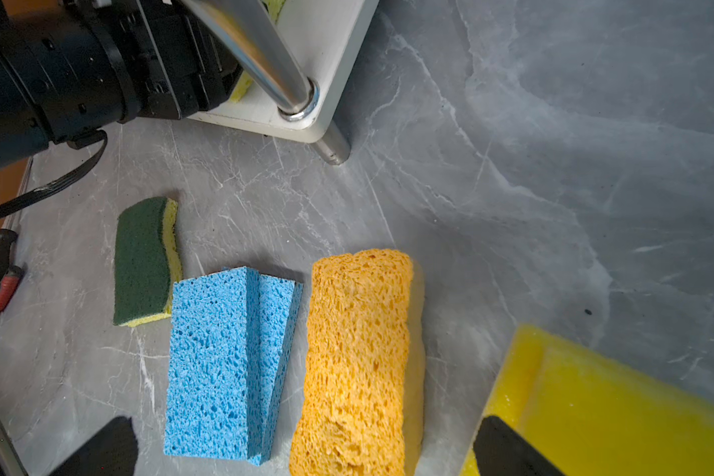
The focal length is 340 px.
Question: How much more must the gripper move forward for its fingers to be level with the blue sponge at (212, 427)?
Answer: 93 millimeters

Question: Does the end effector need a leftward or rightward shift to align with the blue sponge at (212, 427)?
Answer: left

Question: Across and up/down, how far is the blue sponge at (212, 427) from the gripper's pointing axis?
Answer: 65 millimeters left, then 125 millimeters down

